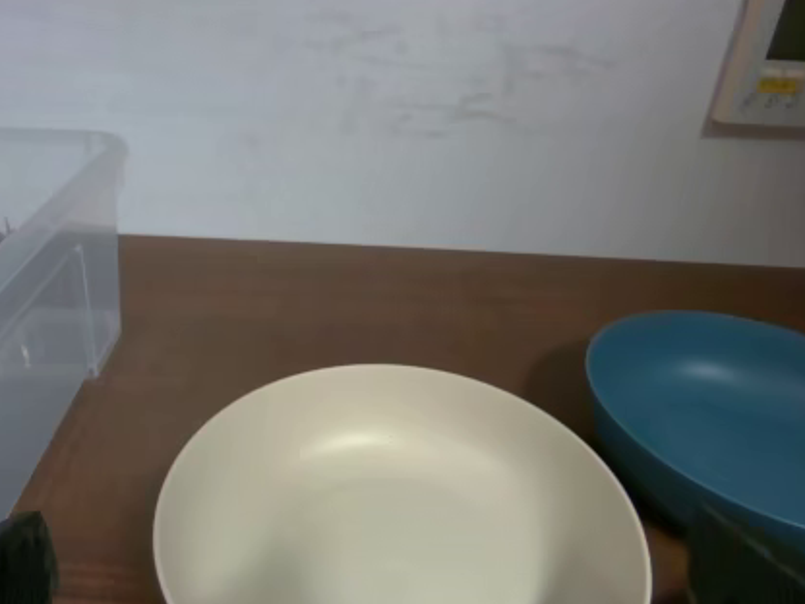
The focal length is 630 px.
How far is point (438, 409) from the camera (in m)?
0.347
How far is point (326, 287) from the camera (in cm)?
54.1
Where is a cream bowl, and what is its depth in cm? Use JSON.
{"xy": [401, 521], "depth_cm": 31.8}
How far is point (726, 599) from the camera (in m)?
0.084
